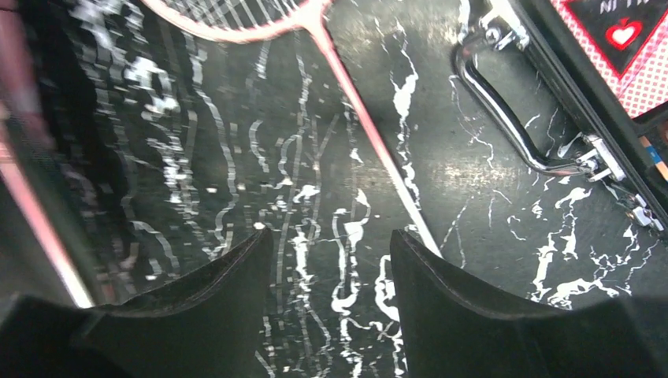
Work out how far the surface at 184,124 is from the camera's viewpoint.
About 26.2 centimeters
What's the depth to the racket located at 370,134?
About 24.1 centimeters
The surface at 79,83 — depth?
About 26.4 centimeters
